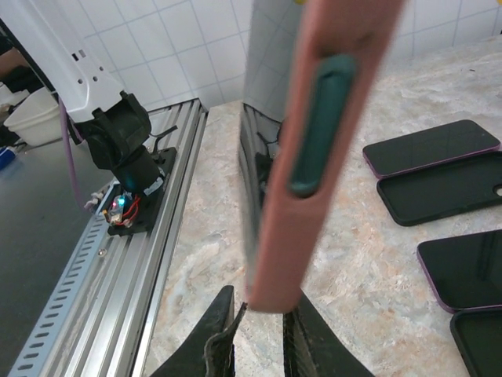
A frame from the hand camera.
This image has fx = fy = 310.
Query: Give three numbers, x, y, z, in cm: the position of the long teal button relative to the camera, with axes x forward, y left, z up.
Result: 4.0, -1.1, 1.5
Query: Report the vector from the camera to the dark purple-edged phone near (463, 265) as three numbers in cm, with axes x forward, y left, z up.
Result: 26.6, -18.3, -6.7
